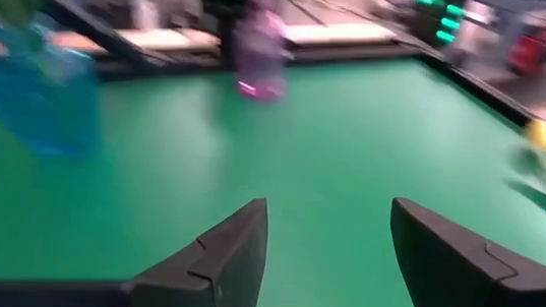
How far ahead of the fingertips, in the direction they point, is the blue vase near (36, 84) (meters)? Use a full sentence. The axial distance from the jaws to the blue vase near (36, 84) is 0.183 meters.
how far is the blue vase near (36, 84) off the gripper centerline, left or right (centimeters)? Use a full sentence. Lining my fingers up with the blue vase near (36, 84) takes a sideways move of 22.9 centimeters to the left.
